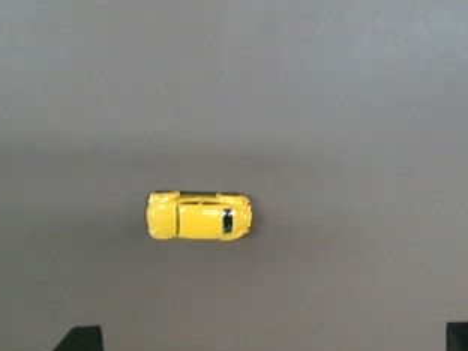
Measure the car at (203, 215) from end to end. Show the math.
Actual size ≈ 10.5 cm
Endpoints: (146, 214), (252, 217)
Apparent size = √((252 - 146)² + (217 - 214)²) = 106 px
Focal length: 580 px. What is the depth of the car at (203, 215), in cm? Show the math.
Depth = focal length × actual size / apparent size = 580 × 10.5 / 106 = 57.5 cm
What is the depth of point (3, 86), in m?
0.61
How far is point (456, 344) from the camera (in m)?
0.14
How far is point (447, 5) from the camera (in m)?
0.58
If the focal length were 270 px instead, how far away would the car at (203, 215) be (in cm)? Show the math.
Depth = focal length × actual size / apparent size = 270 × 10.5 / 106 = 26.7 cm
